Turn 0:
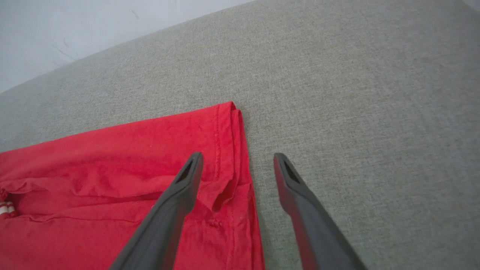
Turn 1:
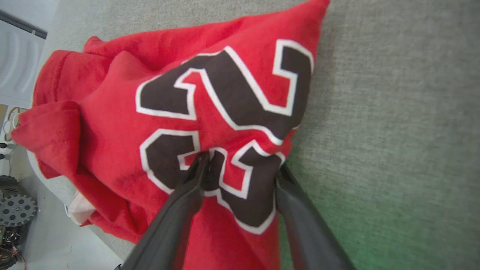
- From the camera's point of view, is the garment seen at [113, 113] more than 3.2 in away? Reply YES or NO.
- YES
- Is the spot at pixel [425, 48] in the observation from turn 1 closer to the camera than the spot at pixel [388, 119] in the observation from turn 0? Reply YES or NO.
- YES
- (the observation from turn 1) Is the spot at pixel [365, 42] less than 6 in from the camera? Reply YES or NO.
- YES
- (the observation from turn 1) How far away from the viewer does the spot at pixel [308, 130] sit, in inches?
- approx. 3.5 in
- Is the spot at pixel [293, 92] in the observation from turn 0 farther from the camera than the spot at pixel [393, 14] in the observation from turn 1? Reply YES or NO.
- YES
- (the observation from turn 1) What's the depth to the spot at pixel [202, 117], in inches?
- approx. 3.3 in
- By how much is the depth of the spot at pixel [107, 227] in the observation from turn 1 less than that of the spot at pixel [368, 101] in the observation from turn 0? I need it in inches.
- 1.1 in
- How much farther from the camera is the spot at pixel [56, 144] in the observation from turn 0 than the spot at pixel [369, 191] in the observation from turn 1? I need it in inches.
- 5.4 in
